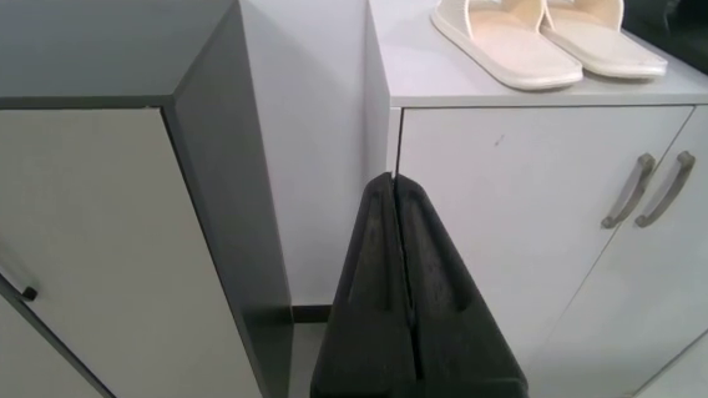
**Question:** Could you estimate how far pixel [60, 387] is from the camera (millimeters)?
**Answer:** 604 millimetres

**Question:** the depth at pixel [525, 90] (millimeters)?
**Answer:** 287 millimetres

**Question:** 570 millimetres — is pixel [43, 223] closer than that to the camera? Answer yes or no.
**Answer:** yes

**Question:** Give me the range from the camera to pixel [661, 327]. Answer in millimeters.
**Answer:** 531 millimetres

**Question:** Tell me if pixel [106, 184] is nearer to the camera than 190 millimetres. Answer yes or no.
**Answer:** no

**Question:** How far away from the viewer does pixel [202, 240] sit (millimeters)?
**Answer:** 402 millimetres

**Question:** How far are pixel [525, 90] and pixel [211, 262] from each other (millimeters)?
**Answer:** 337 millimetres

**Question:** In this picture, how far from the camera is pixel [211, 262] (millimeters)?
**Answer:** 426 millimetres

